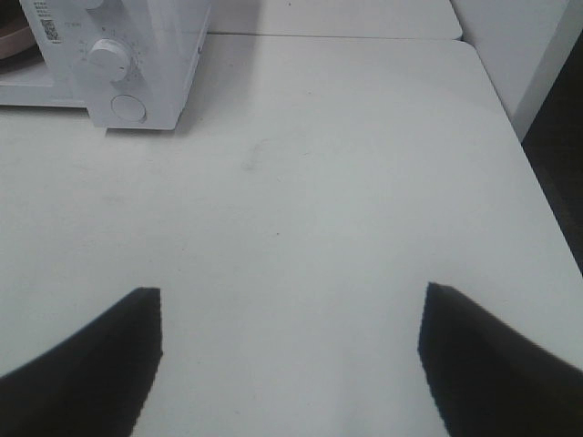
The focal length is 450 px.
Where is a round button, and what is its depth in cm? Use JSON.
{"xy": [128, 108], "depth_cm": 49.4}
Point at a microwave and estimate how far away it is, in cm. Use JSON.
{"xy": [114, 58], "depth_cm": 43.2}
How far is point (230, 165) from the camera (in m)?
0.501
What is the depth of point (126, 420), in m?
0.097
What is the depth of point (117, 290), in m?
0.396
